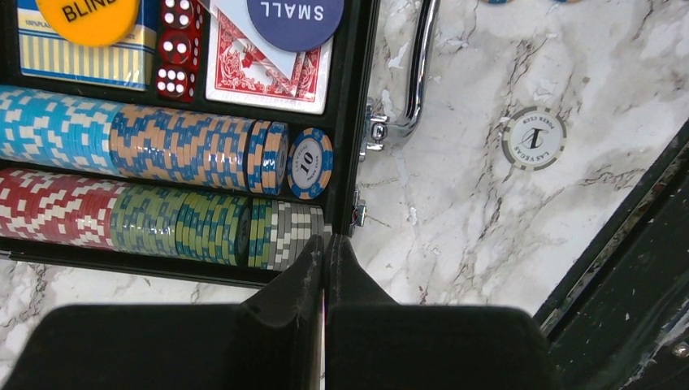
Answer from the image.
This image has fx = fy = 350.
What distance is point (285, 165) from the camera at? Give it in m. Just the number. 0.193
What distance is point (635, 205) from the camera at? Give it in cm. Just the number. 23.2
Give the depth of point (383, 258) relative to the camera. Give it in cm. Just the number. 23.6
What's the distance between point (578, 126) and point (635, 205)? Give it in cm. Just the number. 7.0
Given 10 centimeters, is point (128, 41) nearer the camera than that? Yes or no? No
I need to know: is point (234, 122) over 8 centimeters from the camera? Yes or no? Yes
